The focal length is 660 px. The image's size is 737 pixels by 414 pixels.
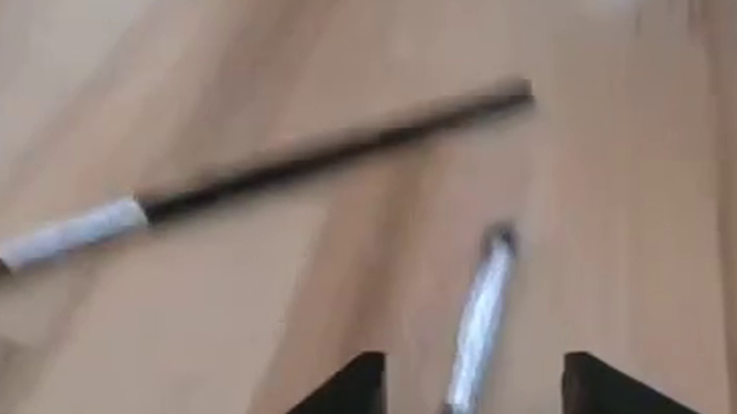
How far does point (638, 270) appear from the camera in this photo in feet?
0.48

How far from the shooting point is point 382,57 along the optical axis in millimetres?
195

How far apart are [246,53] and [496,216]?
0.09 metres

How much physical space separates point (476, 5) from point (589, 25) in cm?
3.6

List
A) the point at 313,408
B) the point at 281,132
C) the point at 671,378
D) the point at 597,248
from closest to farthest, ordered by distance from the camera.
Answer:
1. the point at 313,408
2. the point at 671,378
3. the point at 597,248
4. the point at 281,132

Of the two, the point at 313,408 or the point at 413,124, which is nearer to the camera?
the point at 313,408

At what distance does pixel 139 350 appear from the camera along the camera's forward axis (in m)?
0.14

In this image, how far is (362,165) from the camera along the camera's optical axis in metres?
0.17

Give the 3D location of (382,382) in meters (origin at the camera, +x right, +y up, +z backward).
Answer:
(0.002, -0.026, -0.094)

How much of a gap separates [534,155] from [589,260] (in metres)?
0.04

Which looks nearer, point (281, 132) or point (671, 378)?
point (671, 378)

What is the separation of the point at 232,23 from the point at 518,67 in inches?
3.38

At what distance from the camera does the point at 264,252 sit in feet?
0.50

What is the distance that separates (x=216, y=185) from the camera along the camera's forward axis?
164mm

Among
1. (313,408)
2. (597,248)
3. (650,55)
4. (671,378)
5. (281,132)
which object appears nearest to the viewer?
(313,408)

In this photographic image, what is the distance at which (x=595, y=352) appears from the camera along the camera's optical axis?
0.438ft

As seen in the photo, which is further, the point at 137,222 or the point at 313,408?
the point at 137,222

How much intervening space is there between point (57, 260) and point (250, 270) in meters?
0.04

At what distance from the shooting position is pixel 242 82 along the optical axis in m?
0.19

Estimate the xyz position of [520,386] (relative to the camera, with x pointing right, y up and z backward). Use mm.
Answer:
(31, -36, -129)

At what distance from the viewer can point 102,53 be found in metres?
0.20

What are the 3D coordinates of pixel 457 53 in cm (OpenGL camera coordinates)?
(2.7, 4.5, -19.6)
